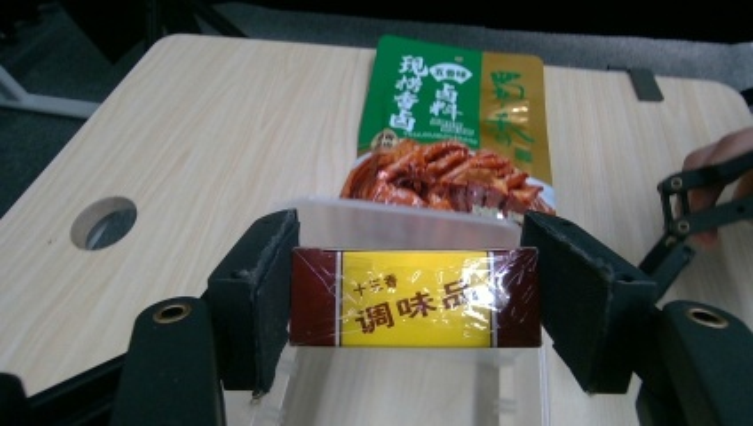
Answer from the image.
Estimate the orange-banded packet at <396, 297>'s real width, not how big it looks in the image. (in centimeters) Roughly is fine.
The orange-banded packet at <396, 297> is approximately 2 centimeters in width.
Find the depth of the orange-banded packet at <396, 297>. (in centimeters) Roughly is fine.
The range from the camera to the orange-banded packet at <396, 297> is 9 centimeters.
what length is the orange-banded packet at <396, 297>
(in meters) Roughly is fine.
Physically, the orange-banded packet at <396, 297> is about 0.06 meters in length.
